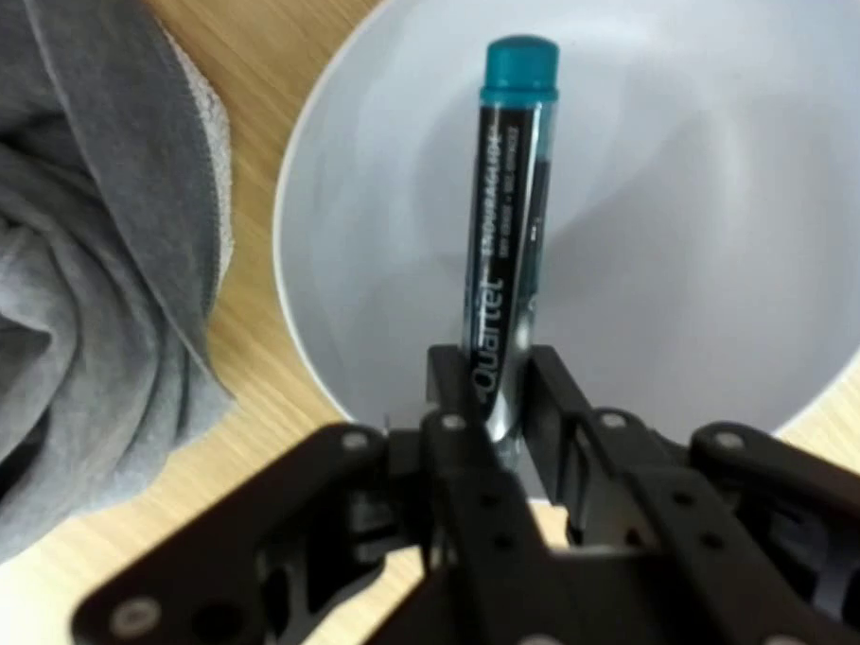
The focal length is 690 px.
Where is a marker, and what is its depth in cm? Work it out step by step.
Position in the image: (508, 234)
Opposite edges: (469, 235), (543, 242)
Apparent size = √((543 - 469)² + (242 - 235)²) = 74 px
True size ≈ 1.6 cm
Depth = focal length · true size / apparent size = 690 · 1.6 / 74 = 14.9 cm
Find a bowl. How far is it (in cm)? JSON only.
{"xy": [691, 237], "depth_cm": 24.1}
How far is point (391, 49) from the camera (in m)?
0.183
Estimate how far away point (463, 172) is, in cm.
23.6
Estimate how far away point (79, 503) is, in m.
0.234
